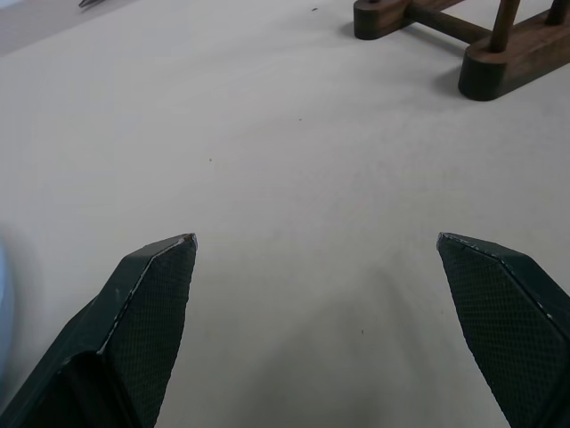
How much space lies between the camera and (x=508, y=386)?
0.071 metres

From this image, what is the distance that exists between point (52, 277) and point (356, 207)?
132 millimetres

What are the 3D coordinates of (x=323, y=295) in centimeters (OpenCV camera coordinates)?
(1.3, 2.8, 12.5)

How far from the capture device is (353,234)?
0.457ft

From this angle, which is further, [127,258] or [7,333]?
[7,333]

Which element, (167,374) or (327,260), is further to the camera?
(327,260)

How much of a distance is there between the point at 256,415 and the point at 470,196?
113mm

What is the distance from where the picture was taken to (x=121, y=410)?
6.1cm

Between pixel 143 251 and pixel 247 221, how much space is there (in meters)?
0.072

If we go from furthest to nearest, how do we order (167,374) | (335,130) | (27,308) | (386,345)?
1. (335,130)
2. (27,308)
3. (386,345)
4. (167,374)

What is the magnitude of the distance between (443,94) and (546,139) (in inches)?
2.17

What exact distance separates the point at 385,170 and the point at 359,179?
0.041 feet

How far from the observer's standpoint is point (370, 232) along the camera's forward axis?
0.456 feet

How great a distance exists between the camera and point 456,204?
0.140 m

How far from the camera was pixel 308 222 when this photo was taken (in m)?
0.147

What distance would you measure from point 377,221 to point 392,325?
4.4 centimetres

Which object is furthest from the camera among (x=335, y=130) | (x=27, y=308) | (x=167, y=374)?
(x=335, y=130)

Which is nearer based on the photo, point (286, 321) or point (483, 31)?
point (286, 321)

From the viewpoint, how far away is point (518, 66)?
0.173m

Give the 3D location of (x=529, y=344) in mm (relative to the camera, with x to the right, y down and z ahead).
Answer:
(45, 24, 65)

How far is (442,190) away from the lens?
0.146 meters

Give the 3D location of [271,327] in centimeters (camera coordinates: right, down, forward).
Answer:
(-0.5, 3.7, 11.9)

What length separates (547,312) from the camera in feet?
0.201
